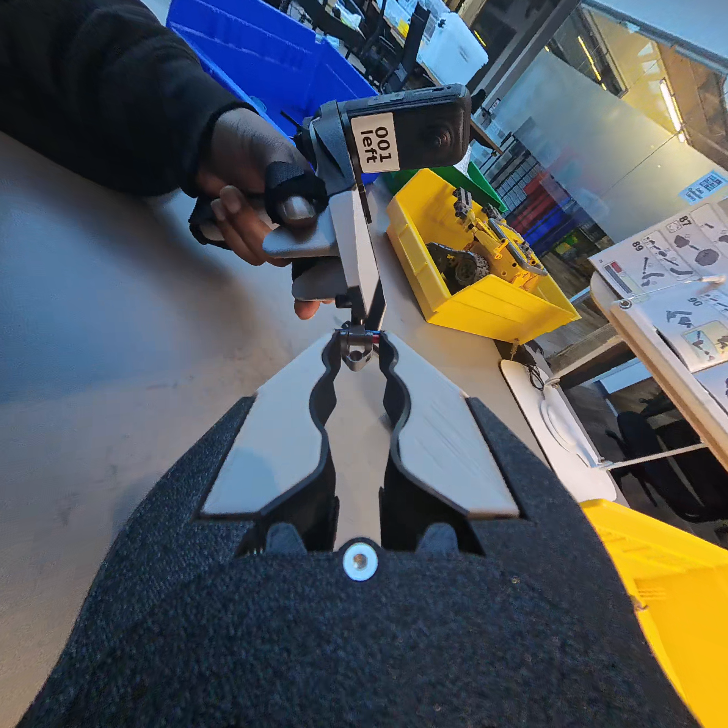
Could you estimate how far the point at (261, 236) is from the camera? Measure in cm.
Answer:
20.5cm.
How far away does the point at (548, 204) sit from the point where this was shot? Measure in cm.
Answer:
443.9cm.
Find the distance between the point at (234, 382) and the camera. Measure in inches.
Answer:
8.2in.
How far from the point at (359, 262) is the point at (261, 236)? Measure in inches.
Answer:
3.8in.
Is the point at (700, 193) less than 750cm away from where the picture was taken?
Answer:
Yes.
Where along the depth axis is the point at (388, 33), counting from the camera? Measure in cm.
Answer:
354.8cm.
